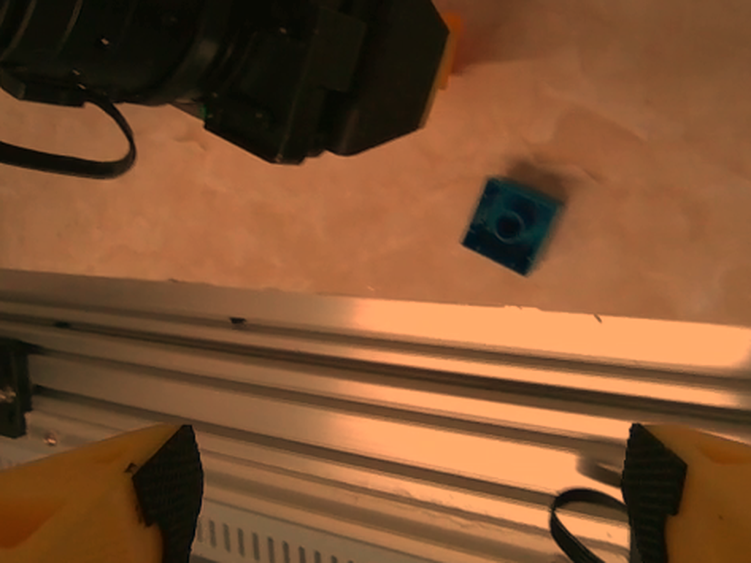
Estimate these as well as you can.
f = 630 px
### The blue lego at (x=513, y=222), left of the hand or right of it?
Right

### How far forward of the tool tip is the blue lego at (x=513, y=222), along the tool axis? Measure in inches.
6.4 inches

